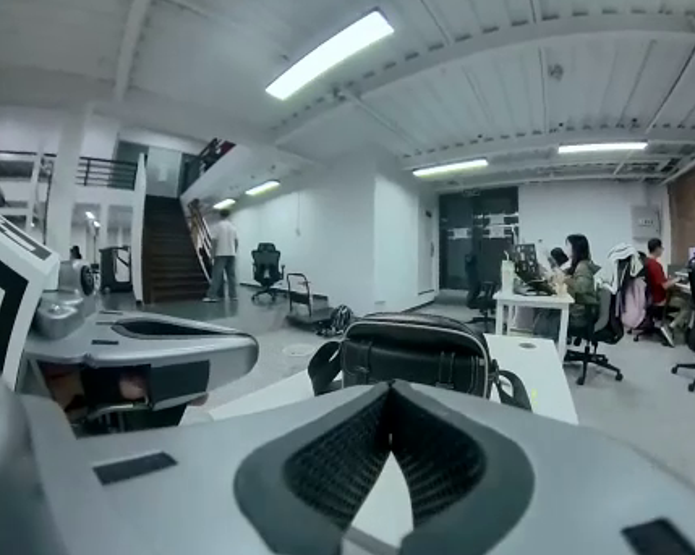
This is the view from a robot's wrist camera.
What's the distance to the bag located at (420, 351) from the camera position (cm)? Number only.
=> 35
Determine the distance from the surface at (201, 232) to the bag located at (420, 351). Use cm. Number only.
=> 640
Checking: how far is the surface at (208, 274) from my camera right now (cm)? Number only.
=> 516
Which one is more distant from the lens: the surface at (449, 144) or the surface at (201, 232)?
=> surface at (201, 232)
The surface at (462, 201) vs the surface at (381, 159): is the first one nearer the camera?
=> no
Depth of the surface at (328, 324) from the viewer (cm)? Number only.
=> 333
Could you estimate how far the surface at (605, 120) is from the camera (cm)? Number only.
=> 165
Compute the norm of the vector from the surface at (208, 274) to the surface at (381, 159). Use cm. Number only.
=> 428
